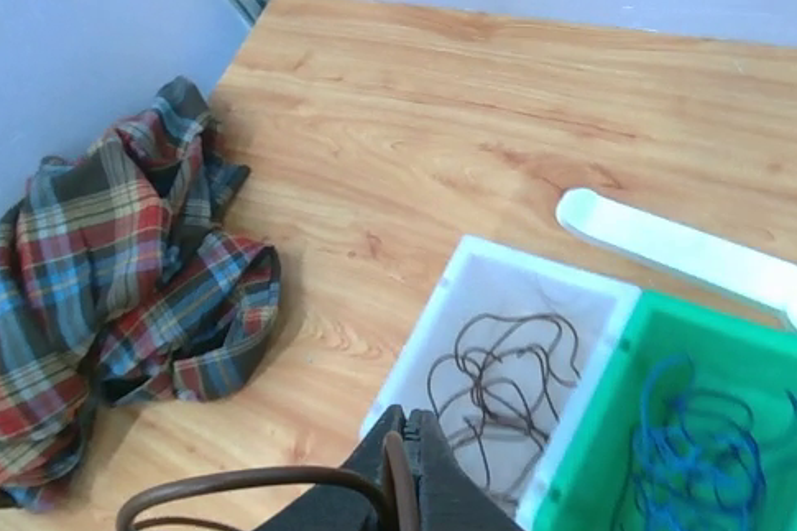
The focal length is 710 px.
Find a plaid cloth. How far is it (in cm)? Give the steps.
Position in the image: (119, 298)
Edges: (21, 199), (145, 400)
Size in the image = √((145 - 21)² + (400 - 199)²) = 236 px
True size ≈ 18.6 cm
Distance from the camera = focal length × true size / size in the image = 710 × 18.6 / 236 = 56.0 cm
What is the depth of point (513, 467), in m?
0.46
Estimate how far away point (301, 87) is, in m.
0.69
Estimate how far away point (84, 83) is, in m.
0.67
